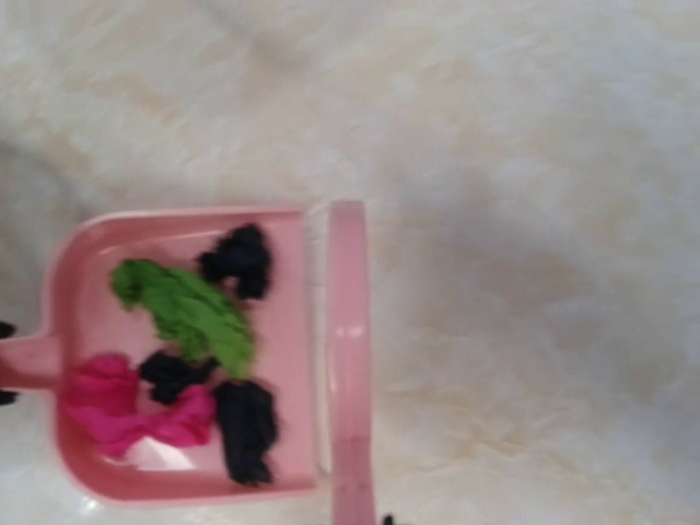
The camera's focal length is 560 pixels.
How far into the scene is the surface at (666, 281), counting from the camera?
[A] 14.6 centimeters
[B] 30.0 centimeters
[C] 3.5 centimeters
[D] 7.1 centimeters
[B] 30.0 centimeters

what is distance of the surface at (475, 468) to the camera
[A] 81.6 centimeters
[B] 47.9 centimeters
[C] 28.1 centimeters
[C] 28.1 centimeters

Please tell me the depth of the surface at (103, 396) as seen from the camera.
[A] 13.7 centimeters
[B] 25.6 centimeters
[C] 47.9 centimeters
[B] 25.6 centimeters

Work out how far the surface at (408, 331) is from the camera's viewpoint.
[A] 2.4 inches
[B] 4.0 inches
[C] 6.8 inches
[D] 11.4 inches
[D] 11.4 inches

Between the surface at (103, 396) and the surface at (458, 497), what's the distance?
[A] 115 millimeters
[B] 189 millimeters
[B] 189 millimeters

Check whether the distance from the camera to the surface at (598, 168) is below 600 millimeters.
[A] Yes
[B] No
[A] Yes

